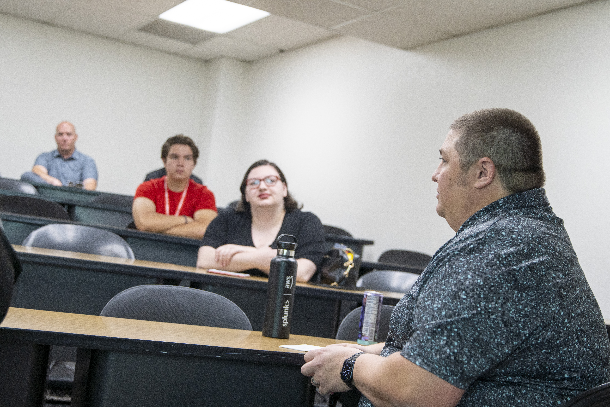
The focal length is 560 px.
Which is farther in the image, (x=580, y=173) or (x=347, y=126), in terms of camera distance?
(x=347, y=126)

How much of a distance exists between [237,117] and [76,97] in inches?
83.0

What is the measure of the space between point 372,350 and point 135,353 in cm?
57

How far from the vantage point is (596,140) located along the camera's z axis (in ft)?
11.8

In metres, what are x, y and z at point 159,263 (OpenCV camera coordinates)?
(-0.65, 0.27, 2.48)

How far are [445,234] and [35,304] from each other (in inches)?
130

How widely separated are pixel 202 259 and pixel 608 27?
2990 mm

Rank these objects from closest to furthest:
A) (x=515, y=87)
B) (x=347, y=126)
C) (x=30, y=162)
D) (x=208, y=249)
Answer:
(x=208, y=249) < (x=515, y=87) < (x=347, y=126) < (x=30, y=162)

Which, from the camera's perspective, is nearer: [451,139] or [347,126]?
[451,139]

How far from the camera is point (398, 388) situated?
40.3 inches

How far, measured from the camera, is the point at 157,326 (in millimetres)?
1387

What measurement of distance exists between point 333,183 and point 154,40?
3.21 meters

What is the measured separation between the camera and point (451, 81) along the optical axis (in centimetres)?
471

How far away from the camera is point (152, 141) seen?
7762 millimetres

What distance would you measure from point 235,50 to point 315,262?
5.12 metres

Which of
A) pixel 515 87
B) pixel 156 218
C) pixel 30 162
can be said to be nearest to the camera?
pixel 156 218

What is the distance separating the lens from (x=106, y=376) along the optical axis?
3.85 feet

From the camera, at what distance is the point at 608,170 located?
3.52m

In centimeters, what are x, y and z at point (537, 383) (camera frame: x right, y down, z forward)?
(42, 33, 101)

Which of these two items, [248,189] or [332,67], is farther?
[332,67]

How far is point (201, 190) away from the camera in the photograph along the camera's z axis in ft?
12.5

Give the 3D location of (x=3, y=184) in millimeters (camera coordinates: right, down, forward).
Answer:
(-2497, -160, 4605)

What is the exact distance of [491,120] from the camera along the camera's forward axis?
115 centimetres
